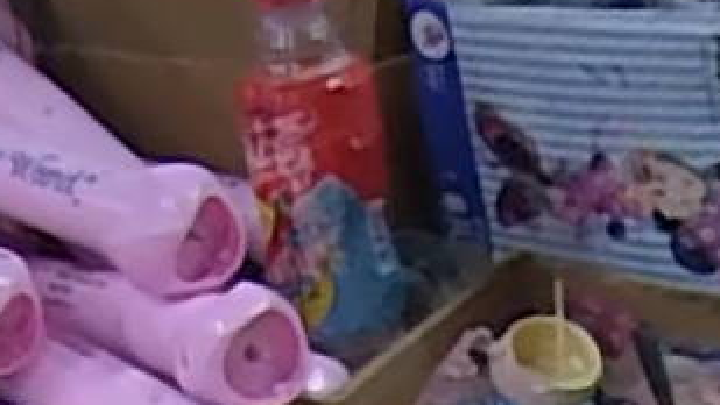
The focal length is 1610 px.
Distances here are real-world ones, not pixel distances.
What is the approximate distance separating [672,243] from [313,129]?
181 millimetres

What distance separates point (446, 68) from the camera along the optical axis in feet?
2.505

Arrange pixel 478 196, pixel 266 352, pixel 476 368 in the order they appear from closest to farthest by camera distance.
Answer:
1. pixel 266 352
2. pixel 476 368
3. pixel 478 196

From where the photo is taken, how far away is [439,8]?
2.471 ft

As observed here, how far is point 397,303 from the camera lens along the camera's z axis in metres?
0.709

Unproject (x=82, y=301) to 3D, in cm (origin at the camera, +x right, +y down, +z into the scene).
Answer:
(-11.6, 4.1, 66.7)

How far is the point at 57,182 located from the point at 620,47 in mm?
246

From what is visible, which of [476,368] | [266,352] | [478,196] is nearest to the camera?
[266,352]

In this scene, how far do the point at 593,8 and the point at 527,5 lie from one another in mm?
32

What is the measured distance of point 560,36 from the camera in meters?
0.722

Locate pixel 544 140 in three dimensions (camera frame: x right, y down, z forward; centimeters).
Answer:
(8.5, -2.9, 75.4)

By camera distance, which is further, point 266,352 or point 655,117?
point 655,117

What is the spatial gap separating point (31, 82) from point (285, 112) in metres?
0.119

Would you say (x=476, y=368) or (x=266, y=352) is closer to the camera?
(x=266, y=352)

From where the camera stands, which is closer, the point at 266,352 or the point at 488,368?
the point at 266,352

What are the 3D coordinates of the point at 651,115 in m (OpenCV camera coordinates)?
(0.126, -0.038, 0.708)

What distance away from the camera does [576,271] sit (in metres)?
0.766

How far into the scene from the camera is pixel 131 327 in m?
0.624

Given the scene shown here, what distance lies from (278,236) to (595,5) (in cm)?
17.1

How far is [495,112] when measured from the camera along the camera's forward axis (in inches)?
29.99

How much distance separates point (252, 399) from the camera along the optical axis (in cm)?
58.7

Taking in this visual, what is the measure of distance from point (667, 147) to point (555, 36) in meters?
0.070

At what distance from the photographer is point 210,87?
2.785 ft
